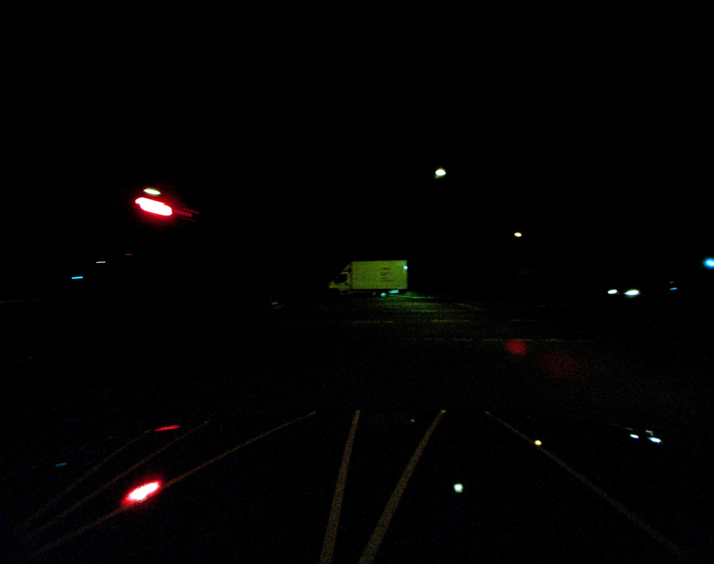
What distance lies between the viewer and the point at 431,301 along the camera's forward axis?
638 inches

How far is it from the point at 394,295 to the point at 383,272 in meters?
2.12

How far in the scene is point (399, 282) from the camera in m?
20.1

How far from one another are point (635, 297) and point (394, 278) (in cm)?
1425

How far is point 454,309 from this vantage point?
12506mm

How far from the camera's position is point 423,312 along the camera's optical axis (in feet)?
37.5

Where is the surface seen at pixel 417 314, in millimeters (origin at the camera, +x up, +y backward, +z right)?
(-1298, -10853, 2562)

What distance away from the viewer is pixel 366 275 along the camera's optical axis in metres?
21.2

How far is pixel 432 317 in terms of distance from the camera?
1029cm

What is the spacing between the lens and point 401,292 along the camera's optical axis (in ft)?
70.2

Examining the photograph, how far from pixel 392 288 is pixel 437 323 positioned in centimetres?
1172

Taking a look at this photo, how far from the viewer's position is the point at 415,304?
14614mm

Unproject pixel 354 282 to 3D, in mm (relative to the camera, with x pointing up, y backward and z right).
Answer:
(186, -20465, -306)

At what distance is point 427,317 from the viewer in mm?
10101

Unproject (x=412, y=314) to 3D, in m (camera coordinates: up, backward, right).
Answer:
(-1.29, -11.07, 2.39)

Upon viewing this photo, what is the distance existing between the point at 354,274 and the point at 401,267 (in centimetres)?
386
